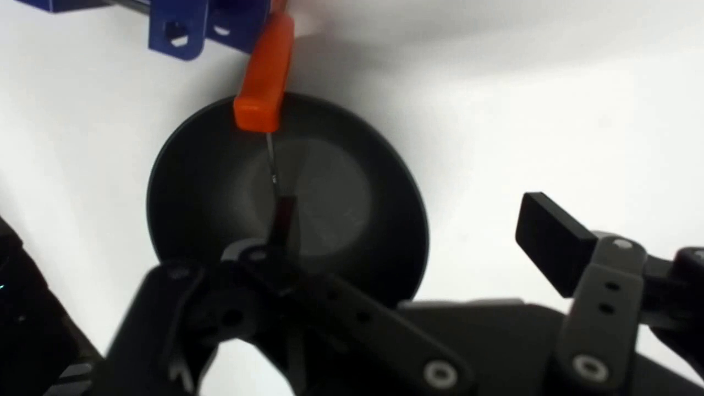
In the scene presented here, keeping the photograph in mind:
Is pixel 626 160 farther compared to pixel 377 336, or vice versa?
pixel 626 160

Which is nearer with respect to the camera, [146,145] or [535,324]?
[535,324]

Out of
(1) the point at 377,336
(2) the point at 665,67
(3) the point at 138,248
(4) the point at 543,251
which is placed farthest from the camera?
(3) the point at 138,248

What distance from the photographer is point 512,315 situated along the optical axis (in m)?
0.090

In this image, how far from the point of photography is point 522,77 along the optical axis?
0.240m

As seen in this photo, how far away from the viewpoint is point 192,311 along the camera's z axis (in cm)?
9.6

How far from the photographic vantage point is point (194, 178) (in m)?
0.266

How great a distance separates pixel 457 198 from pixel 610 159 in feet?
0.314

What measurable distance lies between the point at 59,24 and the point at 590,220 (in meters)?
0.381

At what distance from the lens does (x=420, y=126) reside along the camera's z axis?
26.3cm

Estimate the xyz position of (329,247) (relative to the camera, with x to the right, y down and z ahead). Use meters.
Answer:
(-0.019, 0.036, 0.305)

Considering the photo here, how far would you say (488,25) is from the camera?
231 mm

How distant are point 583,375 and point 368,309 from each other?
0.040 meters

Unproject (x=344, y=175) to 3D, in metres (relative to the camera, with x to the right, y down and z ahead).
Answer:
(-0.007, -0.017, 0.280)

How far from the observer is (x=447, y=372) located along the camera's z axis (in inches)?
2.76

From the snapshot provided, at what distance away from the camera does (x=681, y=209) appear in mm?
259

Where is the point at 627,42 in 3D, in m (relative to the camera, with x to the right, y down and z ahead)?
(0.152, -0.088, 0.224)

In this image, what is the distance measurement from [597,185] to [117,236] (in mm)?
388

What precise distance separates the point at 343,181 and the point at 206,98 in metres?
0.112

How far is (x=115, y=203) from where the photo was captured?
34.4 cm

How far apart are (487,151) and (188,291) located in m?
0.216

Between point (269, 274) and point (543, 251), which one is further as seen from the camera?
point (543, 251)

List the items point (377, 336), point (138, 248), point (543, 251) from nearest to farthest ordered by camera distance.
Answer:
point (377, 336), point (543, 251), point (138, 248)
